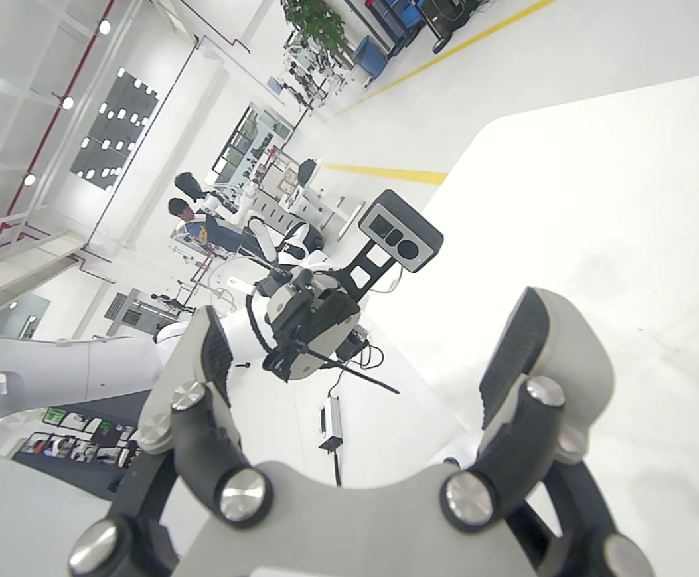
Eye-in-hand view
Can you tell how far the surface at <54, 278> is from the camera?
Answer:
5.822 m.
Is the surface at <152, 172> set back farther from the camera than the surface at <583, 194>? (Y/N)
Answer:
Y.
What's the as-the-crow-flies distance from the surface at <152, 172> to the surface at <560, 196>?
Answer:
7.547 m.
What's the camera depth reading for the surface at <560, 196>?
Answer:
0.480 m.
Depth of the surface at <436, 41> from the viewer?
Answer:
3.372 m.
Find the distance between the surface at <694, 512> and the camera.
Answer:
0.237 m.
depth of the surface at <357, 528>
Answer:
0.054 m.
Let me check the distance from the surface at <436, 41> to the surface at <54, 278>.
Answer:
7.537 m.
